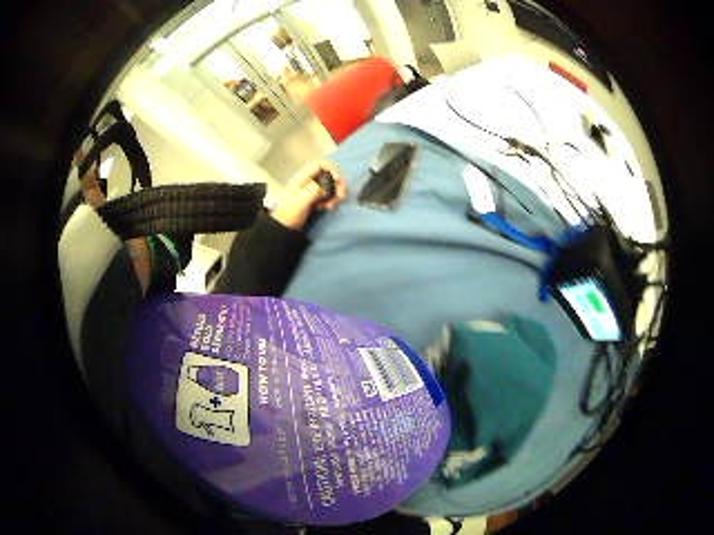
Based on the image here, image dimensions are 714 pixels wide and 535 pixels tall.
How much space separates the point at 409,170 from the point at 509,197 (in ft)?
0.475

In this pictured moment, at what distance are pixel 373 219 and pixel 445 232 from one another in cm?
9.5

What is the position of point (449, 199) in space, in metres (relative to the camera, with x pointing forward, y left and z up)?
(0.200, -0.115, 0.077)

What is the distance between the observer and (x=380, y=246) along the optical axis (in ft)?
0.709

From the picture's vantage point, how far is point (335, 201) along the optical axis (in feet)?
0.806

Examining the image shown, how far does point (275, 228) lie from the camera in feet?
0.700

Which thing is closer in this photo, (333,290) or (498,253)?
(498,253)

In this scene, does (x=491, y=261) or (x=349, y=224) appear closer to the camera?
(x=491, y=261)

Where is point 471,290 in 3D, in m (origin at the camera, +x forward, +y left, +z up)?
(0.164, -0.121, -0.037)

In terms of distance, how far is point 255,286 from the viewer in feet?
0.708

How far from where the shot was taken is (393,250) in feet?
0.687

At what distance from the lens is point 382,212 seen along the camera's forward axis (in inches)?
8.97

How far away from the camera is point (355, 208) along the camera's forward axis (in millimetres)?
245

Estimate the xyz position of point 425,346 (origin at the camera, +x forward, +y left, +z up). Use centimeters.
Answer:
(16.7, -7.0, -9.9)

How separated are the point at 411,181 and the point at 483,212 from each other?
10.8 cm

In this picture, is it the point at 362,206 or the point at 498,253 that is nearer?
the point at 498,253

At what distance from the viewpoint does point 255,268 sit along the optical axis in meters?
0.211

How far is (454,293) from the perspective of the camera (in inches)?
6.75

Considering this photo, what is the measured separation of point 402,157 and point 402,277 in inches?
7.38

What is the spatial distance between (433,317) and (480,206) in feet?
0.484

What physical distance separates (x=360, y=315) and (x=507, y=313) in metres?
0.174
